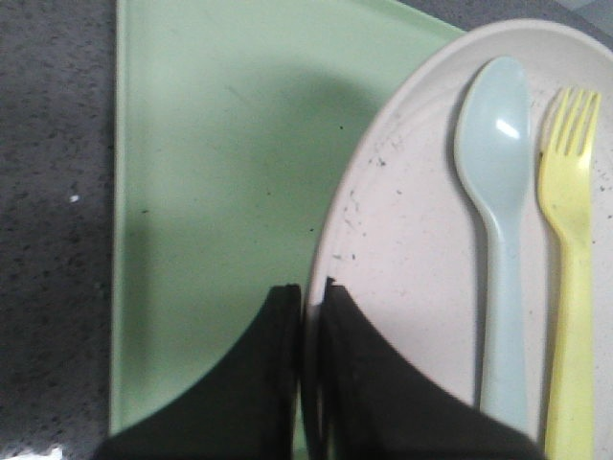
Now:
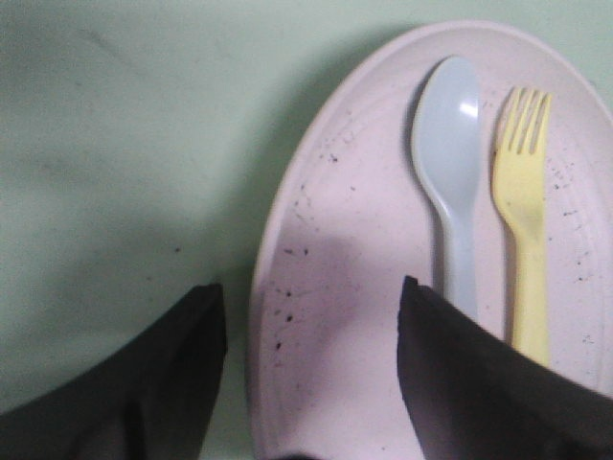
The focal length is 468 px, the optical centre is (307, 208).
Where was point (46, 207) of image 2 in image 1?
[206, 167]
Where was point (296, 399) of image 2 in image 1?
hidden
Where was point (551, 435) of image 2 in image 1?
on the gripper
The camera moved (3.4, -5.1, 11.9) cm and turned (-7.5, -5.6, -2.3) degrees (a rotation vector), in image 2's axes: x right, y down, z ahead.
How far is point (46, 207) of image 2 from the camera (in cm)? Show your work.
Same point in image 1: (206, 167)
Lens distortion: small
Corrected for the turn = (206, 167) rotated by (7.5, 5.6, 2.3) degrees = (254, 102)
Disparity in x = 254 - 46 = 208 px
Pixels from centre = 254 - 307 = -53 px
Depth = (focal length * move right - pixels from centre * move ahead) / disparity = (468 * 3.4 - (-53) * 11.9) / 208 = (1591.2 - (-630.7)) / 208 = 2221.9 / 208 = 10.7 cm
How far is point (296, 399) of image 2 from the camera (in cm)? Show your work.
Same point in image 1: hidden, so can't triangulate
Depth ~ 13.6 cm
